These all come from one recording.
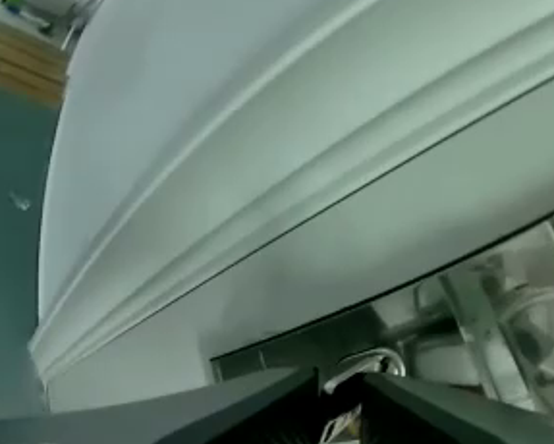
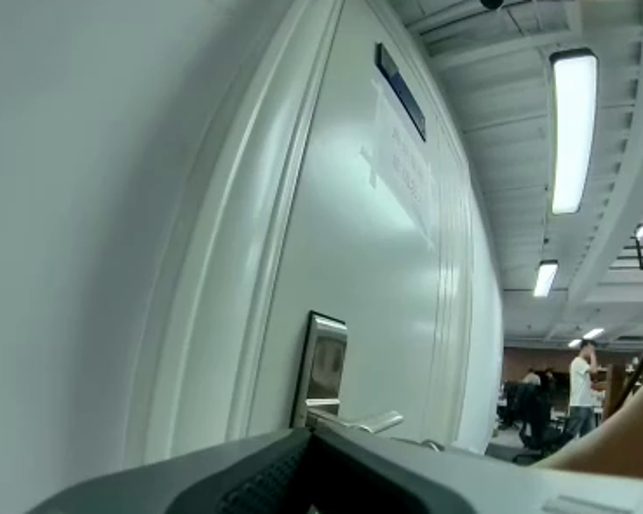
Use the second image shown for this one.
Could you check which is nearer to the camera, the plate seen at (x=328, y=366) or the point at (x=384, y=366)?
the plate seen at (x=328, y=366)

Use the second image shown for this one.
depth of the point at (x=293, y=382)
approximately 26.7 cm

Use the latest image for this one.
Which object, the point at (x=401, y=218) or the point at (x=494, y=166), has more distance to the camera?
the point at (x=494, y=166)

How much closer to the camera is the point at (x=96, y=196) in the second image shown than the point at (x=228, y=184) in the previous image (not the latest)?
7.7 cm

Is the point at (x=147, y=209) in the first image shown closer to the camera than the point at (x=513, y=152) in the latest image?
yes

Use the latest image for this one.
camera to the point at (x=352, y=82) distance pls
approximately 43.9 cm

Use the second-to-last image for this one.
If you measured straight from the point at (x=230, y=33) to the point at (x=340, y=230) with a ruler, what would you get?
approximately 22.9 cm

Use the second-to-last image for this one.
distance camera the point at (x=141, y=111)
approximately 33.4 cm

